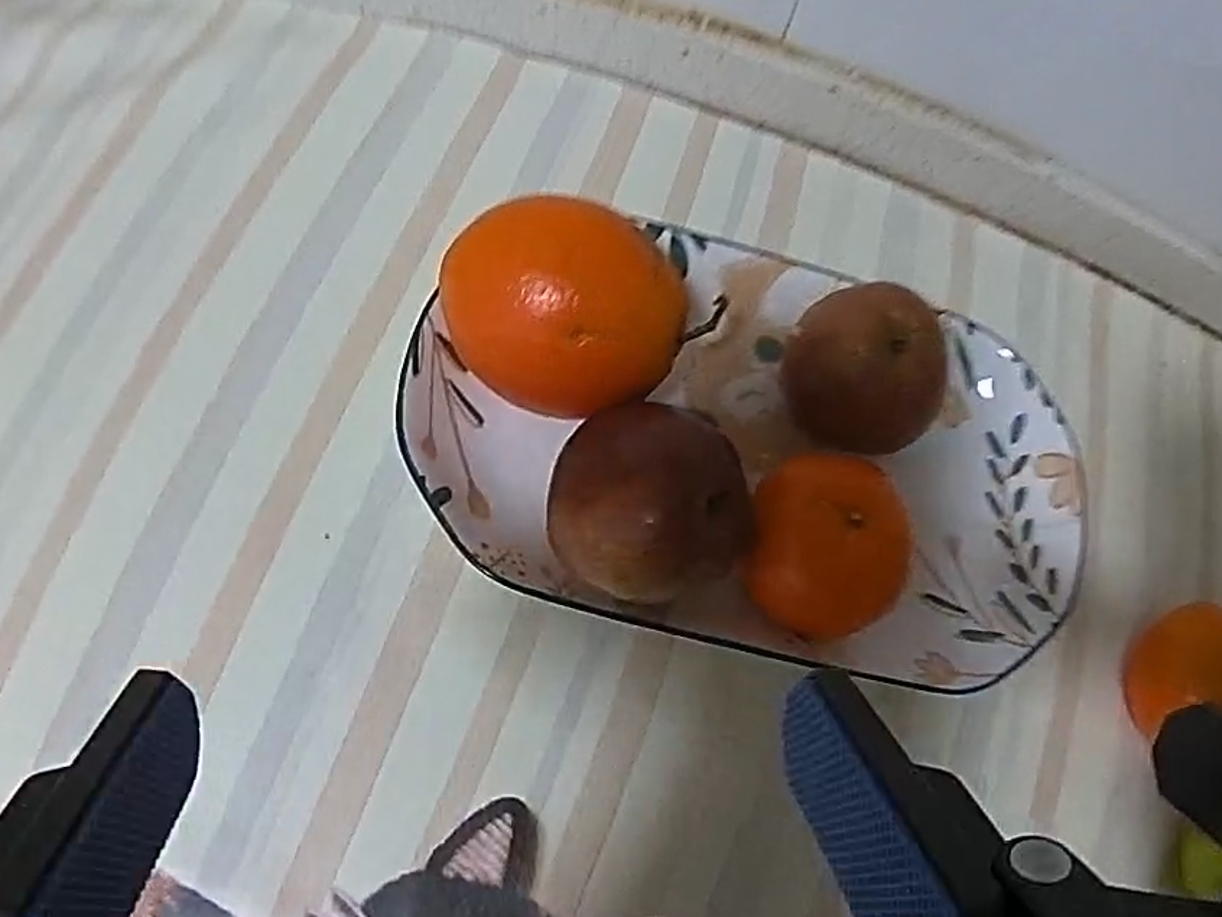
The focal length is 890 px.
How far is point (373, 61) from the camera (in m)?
0.399
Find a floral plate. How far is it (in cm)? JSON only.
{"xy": [988, 483], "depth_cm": 31.3}
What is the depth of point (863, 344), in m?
0.272
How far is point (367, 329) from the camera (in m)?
0.342
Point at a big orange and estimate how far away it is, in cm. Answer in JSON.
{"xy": [564, 308], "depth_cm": 26.3}
